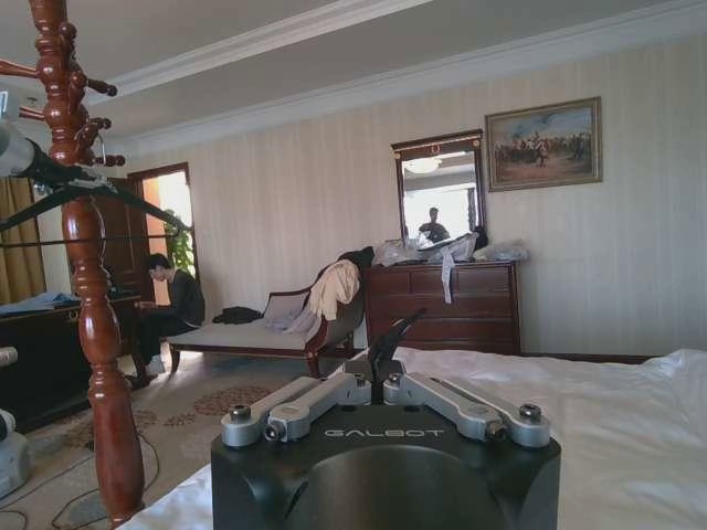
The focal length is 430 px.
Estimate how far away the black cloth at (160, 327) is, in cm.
365.0
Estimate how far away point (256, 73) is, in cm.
350.3
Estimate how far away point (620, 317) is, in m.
3.214
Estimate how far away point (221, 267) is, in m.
4.730
